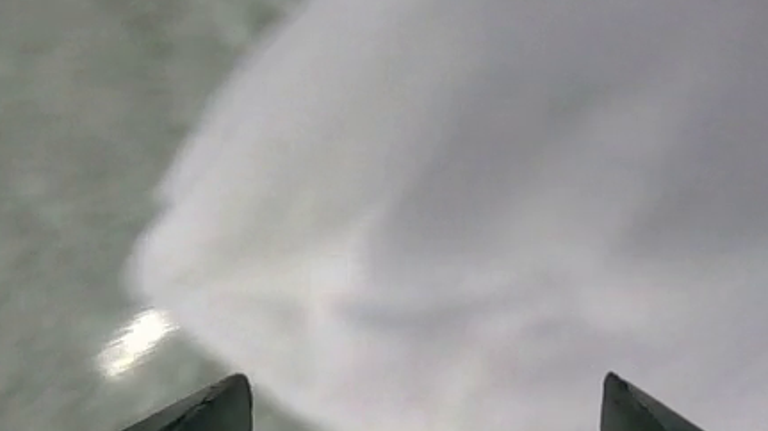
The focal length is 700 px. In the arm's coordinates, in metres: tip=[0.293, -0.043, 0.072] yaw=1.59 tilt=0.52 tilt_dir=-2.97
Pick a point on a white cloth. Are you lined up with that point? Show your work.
White cloth: pixel (669, 134)
Spot straight below the gripper: (450, 293)
Offset right in the picture ≈ 0.059 m
Offset up in the picture ≈ 0.047 m
Picture right, in the arm's axes = (cos(yaw), sin(yaw)) = (cos(1.59), sin(1.59)) = (-0.019, 1.000)
Picture up, in the arm's axes = (-sin(yaw), cos(yaw)) = (-1.000, -0.019)
Move = offset right · picture right + offset up · picture up = 0.059 · (-0.019, 1.000) + 0.047 · (-1.000, -0.019) = (-0.048, 0.058) m
Target = tip + move = (0.293, -0.043) + (-0.048, 0.058) = (0.245, 0.015) m
Distance to move = √((-0.048)² + 0.058²) = 0.075 m
Lined up (within 0.02 m)? 0.075 ≥ 0.02, so no
